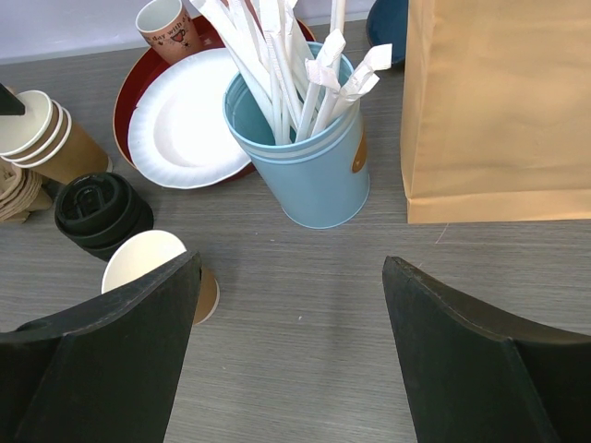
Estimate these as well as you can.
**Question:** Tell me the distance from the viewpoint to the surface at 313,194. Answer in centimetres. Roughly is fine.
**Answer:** Depth: 32 cm.

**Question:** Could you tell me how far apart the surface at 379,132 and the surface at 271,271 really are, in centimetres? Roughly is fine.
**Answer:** Approximately 20 cm.

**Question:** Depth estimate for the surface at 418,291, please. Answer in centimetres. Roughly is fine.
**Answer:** Estimated at 11 cm.

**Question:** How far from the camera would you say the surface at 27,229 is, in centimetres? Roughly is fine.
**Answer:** The surface at 27,229 sits about 50 cm away.

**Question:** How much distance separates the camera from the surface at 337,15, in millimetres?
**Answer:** Estimated at 252 mm.

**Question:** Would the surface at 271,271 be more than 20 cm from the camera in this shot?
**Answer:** yep

